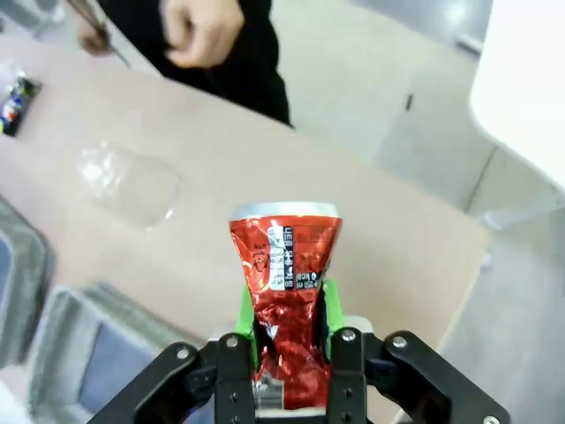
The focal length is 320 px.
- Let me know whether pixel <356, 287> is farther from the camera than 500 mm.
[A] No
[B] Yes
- A
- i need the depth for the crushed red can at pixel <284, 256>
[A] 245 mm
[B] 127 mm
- B
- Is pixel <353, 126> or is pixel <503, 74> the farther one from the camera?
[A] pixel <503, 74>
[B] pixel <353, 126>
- B
